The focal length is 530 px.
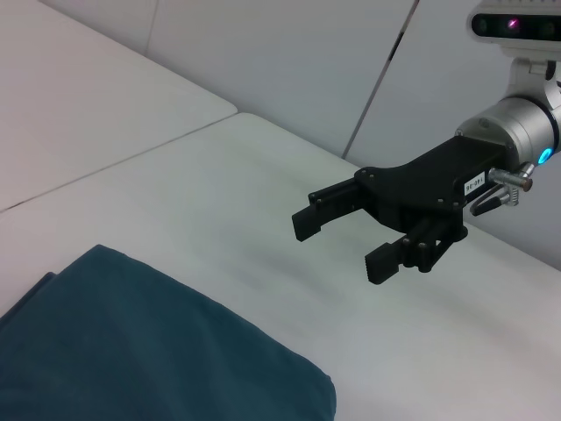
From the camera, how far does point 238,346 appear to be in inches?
16.11

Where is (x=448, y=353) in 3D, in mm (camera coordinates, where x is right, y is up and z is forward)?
(164, -131, 508)

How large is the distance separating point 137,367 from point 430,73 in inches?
22.62

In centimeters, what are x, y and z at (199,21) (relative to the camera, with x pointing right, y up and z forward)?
(-11.8, 30.3, 84.4)

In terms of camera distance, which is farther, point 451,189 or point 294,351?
point 294,351

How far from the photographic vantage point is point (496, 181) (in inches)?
15.03

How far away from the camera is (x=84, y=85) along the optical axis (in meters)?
0.72

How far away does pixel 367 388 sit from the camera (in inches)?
16.95

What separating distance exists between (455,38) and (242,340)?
52.2cm

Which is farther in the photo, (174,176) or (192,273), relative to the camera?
(174,176)

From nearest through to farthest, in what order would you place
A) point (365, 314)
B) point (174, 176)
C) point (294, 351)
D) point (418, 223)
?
point (418, 223), point (294, 351), point (365, 314), point (174, 176)

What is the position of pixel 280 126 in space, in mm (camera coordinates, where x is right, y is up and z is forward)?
(9, 141, 860)

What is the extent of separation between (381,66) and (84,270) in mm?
525

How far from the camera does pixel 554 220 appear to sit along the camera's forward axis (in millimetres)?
757

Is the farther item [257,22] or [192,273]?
[257,22]

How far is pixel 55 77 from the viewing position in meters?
0.70

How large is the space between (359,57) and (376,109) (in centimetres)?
7.8

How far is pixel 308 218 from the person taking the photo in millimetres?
391

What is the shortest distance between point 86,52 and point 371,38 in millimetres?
426

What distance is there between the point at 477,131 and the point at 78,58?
0.60 metres

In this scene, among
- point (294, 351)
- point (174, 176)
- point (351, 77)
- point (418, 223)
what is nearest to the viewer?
point (418, 223)

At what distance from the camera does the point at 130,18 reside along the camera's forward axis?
886 mm

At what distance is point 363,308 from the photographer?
52.1cm
